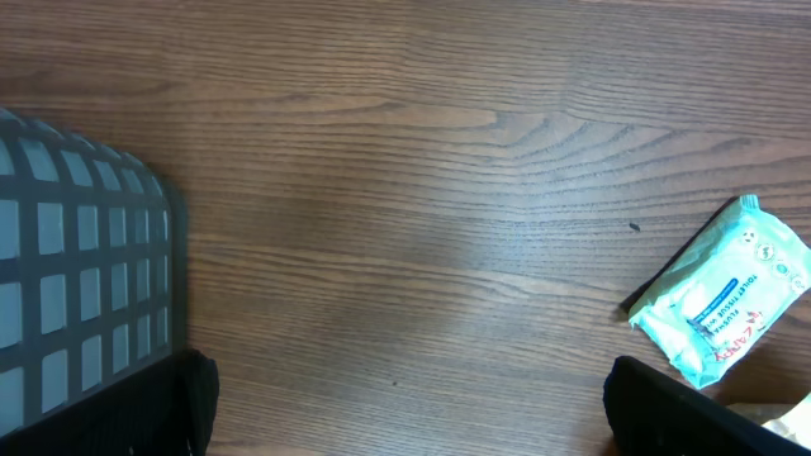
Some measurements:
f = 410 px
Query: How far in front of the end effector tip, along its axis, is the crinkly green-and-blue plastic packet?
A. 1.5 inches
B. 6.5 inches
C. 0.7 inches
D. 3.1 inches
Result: B
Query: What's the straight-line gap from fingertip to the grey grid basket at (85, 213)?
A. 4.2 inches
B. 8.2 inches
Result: B
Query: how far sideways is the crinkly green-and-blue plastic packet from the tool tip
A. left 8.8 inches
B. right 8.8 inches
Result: B
